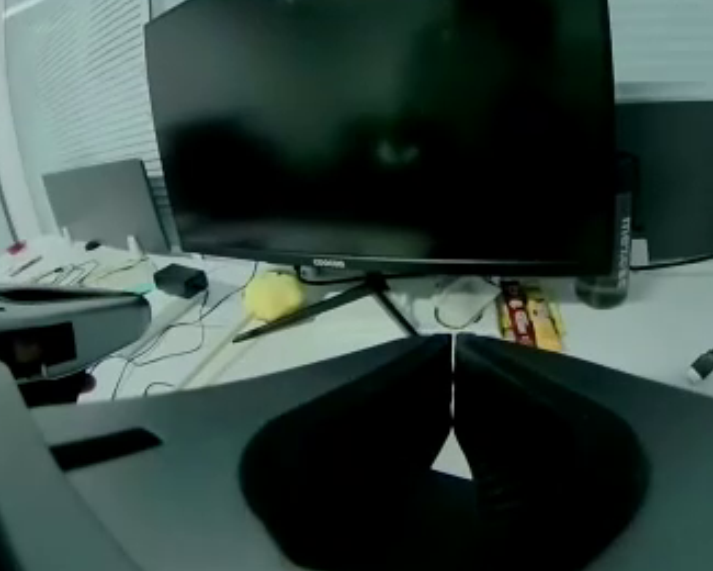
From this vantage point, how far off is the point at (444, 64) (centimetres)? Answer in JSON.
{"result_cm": 23.0}
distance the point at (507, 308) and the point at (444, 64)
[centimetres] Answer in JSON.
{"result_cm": 30.8}
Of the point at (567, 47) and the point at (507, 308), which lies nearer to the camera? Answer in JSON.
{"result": "point at (567, 47)"}
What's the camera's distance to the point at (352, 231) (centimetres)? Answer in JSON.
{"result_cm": 36.4}
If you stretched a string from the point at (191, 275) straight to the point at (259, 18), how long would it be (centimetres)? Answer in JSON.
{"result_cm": 41.0}
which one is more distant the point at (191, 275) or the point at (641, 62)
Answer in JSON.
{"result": "point at (191, 275)"}
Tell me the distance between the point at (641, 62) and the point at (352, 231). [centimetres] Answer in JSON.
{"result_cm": 45.7}
